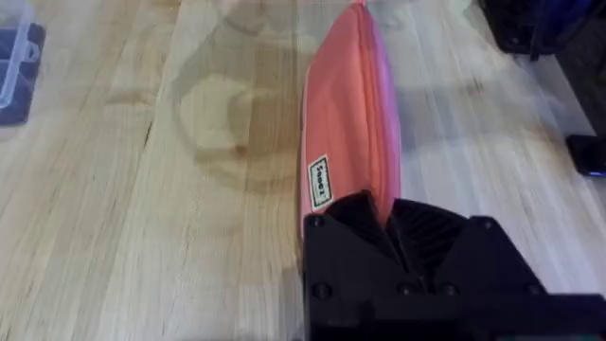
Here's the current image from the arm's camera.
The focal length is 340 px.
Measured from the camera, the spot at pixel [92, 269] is 0.253 m away.
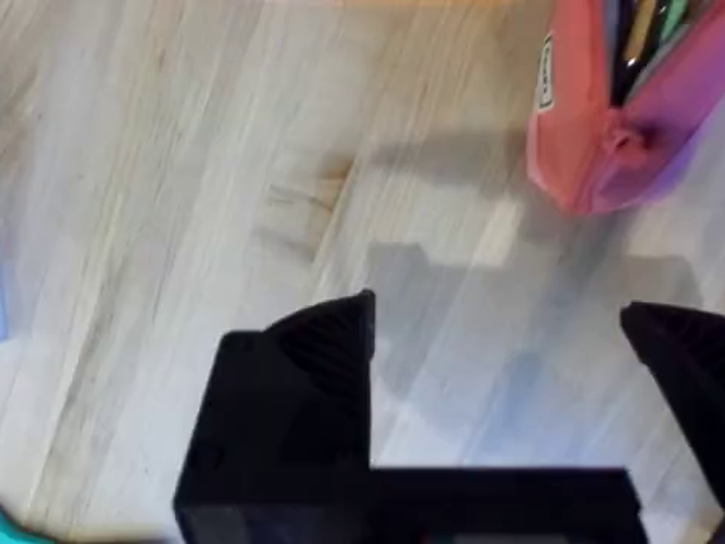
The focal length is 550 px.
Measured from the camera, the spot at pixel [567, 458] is 0.332 m away.
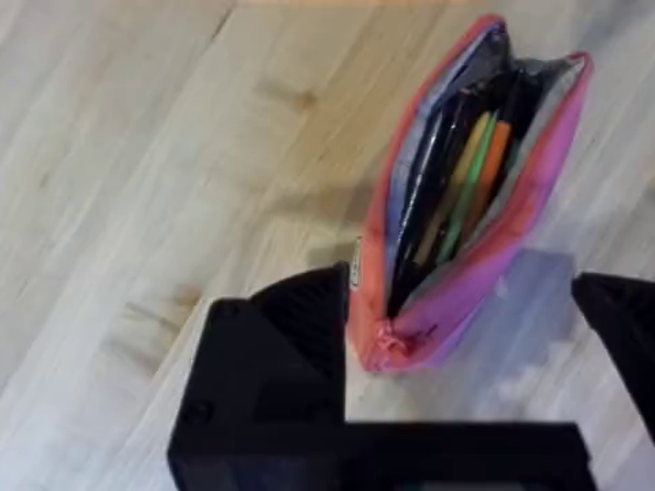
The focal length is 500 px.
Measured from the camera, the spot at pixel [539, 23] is 0.352 m away.
